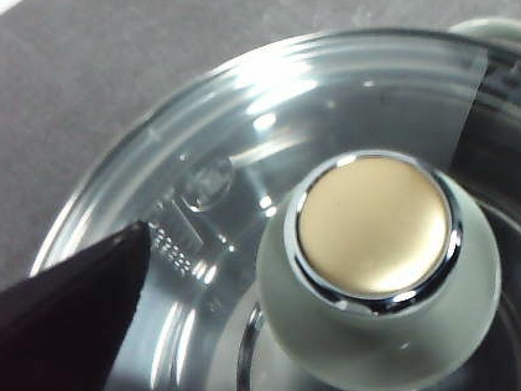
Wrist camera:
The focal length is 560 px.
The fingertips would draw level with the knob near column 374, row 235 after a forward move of 10 millimeters.
